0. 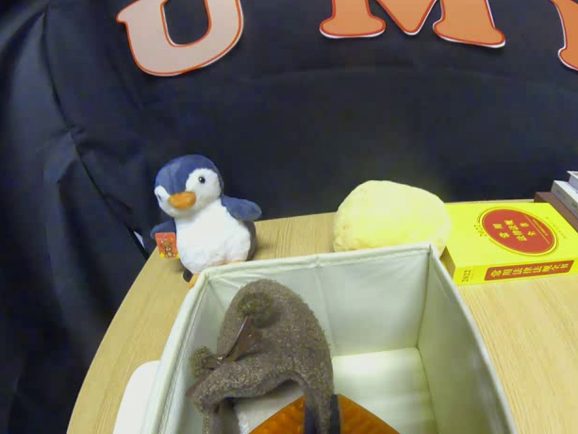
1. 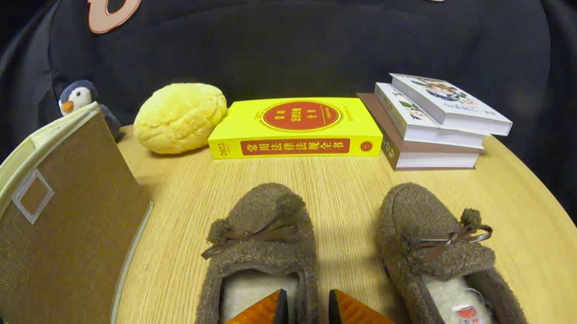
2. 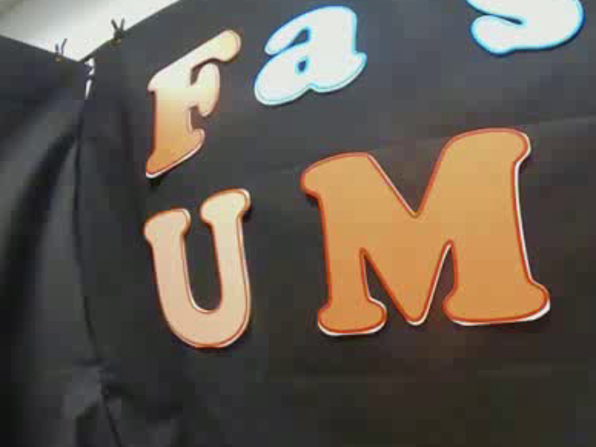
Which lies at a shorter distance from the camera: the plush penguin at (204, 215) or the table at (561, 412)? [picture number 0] The table
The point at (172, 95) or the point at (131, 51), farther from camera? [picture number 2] The point at (131, 51)
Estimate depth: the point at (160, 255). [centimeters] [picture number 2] 105.3 centimetres
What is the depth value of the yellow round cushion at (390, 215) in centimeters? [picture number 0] 35.3 centimetres
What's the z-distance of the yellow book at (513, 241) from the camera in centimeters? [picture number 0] 37.5 centimetres
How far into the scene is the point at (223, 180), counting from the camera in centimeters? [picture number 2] 98.0 centimetres
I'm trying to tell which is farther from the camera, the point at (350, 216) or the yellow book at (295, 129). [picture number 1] The yellow book at (295, 129)
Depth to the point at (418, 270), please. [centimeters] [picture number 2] 71.9 centimetres
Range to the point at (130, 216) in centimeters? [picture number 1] 22.8 centimetres
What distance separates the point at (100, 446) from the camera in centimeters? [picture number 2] 103.6 centimetres
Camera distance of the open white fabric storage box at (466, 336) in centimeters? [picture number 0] 14.7 centimetres
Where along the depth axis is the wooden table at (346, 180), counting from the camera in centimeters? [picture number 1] 31.4 centimetres
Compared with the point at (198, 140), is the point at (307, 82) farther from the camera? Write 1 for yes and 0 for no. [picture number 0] 0
